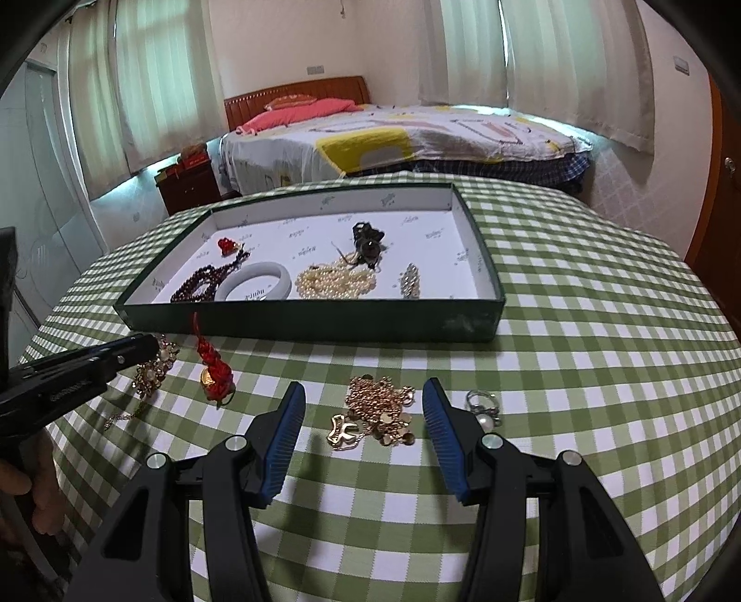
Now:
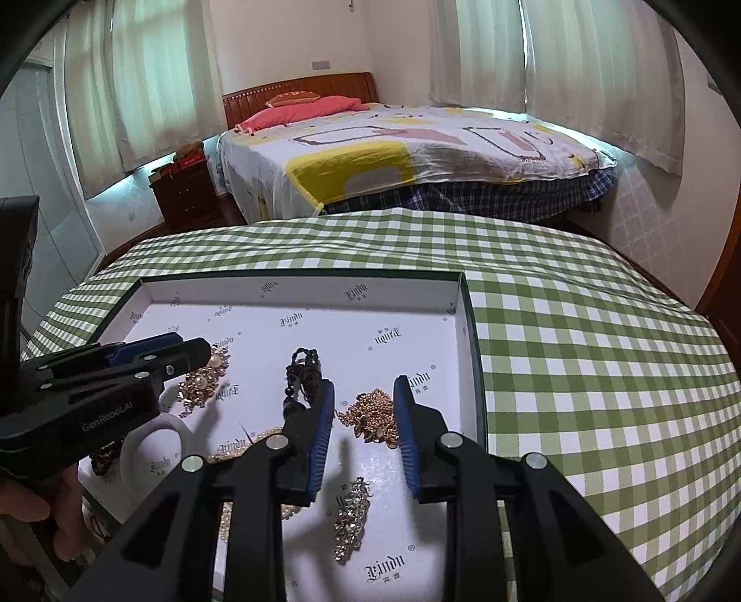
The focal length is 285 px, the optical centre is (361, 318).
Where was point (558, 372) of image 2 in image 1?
[523, 235]
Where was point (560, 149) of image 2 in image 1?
[537, 136]
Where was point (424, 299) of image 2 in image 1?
[431, 201]
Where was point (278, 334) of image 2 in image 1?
[338, 224]
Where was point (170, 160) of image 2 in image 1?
[174, 161]
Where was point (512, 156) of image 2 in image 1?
[492, 140]
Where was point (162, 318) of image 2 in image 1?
[233, 234]
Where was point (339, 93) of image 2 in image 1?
[333, 96]
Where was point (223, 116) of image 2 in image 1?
[225, 120]
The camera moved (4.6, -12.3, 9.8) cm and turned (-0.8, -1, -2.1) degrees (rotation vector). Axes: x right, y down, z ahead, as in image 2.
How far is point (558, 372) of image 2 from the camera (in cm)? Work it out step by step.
Same point in image 1: (523, 235)
Lens distortion: too large to triangulate
Depth by eye ≈ 15.8 cm
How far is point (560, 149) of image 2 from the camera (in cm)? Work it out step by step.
Same point in image 1: (537, 136)
Lens distortion: too large to triangulate
Depth by eye ≈ 70.6 cm
